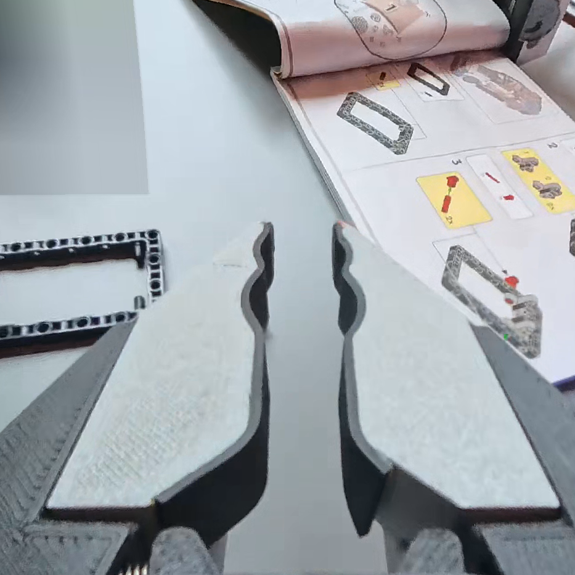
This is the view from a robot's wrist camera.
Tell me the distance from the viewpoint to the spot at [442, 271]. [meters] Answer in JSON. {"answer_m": 0.256}
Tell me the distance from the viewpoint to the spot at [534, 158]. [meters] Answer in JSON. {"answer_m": 0.315}
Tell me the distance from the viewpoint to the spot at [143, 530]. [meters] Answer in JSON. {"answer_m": 0.064}
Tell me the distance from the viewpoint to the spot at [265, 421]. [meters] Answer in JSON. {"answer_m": 0.080}
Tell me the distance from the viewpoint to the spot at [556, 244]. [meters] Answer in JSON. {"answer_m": 0.273}
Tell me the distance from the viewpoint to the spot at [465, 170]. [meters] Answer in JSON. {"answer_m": 0.303}
